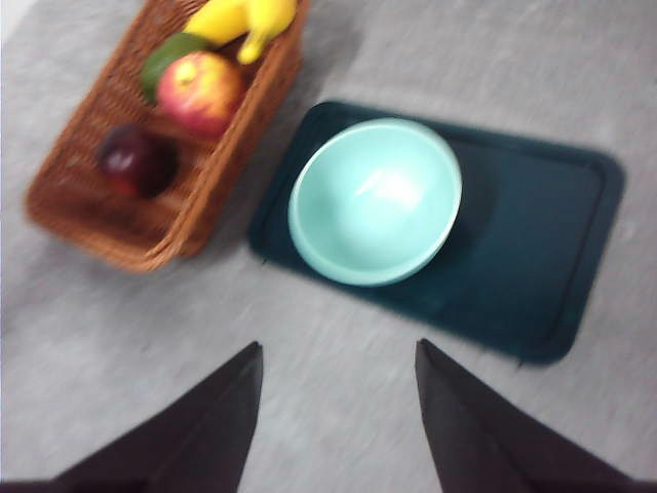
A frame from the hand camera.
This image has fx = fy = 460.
Prompt: Does the TCP fall short of the green fruit at (169, 52) after 6 inches along its heading? Return a boolean.
Response: true

Prompt: How far from the tips of my gripper is the red-yellow apple at (200, 91)? (Unit: inches)
Response: 13.1 inches

Prompt: How far does the TCP still need to travel forward to reach the level of the dark maroon plum at (137, 158)? (Unit: inches)
Response: 12.0 inches

Prompt: How far away along the pointing direction is the teal bowl at (375, 200) from the gripper fingertips? (Unit: inches)
Response: 10.1 inches

Prompt: Report the horizontal and vertical correction that brings the gripper in line with the green fruit at (169, 52). (Unit: inches)
Response: 6.1 inches to the left, 3.2 inches up

Prompt: Are my fingertips within 40 inches of the wicker basket at (83, 216)? Return a boolean.
Response: true

Prompt: Horizontally speaking, is the teal bowl at (375, 200) right of the tool tip? Return a boolean.
Response: true

